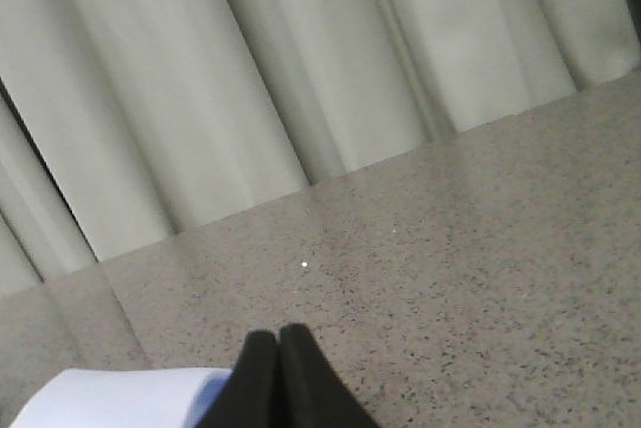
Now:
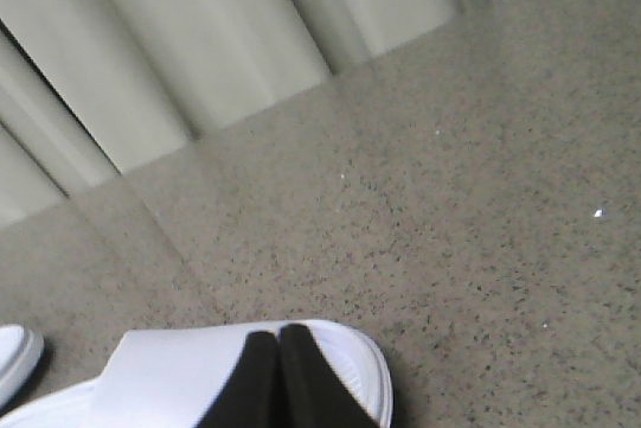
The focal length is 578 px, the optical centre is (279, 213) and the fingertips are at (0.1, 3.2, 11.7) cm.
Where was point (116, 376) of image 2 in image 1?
[47, 407]
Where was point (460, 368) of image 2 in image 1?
[385, 420]
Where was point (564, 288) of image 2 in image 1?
[487, 354]
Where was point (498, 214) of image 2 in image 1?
[437, 295]
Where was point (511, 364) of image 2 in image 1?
[432, 416]
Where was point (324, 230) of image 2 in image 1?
[279, 308]
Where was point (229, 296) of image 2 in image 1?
[179, 364]
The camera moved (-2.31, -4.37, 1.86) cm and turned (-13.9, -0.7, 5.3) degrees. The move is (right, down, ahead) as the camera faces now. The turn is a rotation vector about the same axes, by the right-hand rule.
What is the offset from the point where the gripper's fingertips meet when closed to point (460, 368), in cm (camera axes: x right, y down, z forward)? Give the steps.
Same point in image 1: (385, 420)
Lens distortion: small
With the camera's turn undone = (385, 420) rotated by (13.9, 0.7, -5.3) degrees = (398, 262)
Parallax in y = 262 - 368 = -106 px
Pixels from centre = 262 - 213 = 49 px
Depth = (focal length * move down - pixels from centre * move ahead) / parallax = (578 * (-4.37) - 49 * 1.86) / (-106) = (-2525.86 - 91.14) / (-106) = -2617 / (-106) = 24.7 cm
Right of the camera = (x - centre x) * depth / focal length = (460 - 279) * 24.7 / 578 = 7.7 cm
Down from the camera = (y - centre y) * depth / focal length = (368 - 213) * 24.7 / 578 = 6.6 cm
Offset = (right, down, depth) - fingertips = (7.7, 6.6, 24.7) - (0.1, 3.2, 11.7) = (7.6, 3.4, 13.0) cm
Between the fingers? no
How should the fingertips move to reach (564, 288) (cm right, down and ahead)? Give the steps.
Same point in image 1: (487, 354)
Lens distortion: small
With the camera's turn undone = (487, 354) rotated by (13.9, 0.7, -5.3) degrees = (495, 192)
Parallax in y = 192 - 288 = -96 px
Pixels from centre = 192 - 213 = -21 px
Depth = (focal length * move down - pixels from centre * move ahead) / parallax = (578 * (-4.37) - (-21) * 1.86) / (-96) = (-2525.86 - (-39.06)) / (-96) = -2486.8 / (-96) = 25.9 cm
Right of the camera: about 12.6 cm
Down from the camera: about 3.3 cm
Offset = (right, down, depth) - fingertips = (12.6, 3.3, 25.9) - (0.1, 3.2, 11.7) = (12.5, 0.1, 14.2) cm
Between the fingers? no
